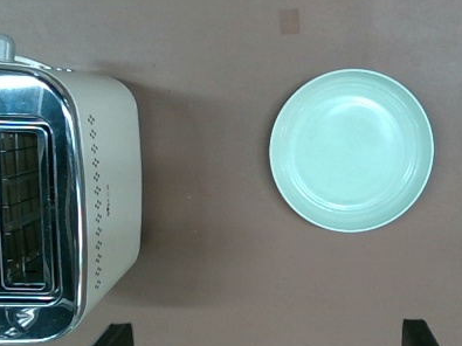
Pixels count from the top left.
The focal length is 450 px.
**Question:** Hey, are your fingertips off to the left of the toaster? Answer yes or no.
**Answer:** no

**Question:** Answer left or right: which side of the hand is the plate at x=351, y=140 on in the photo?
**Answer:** right

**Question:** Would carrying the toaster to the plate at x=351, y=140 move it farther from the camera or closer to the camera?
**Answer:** farther

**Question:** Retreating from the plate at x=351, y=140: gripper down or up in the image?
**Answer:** down

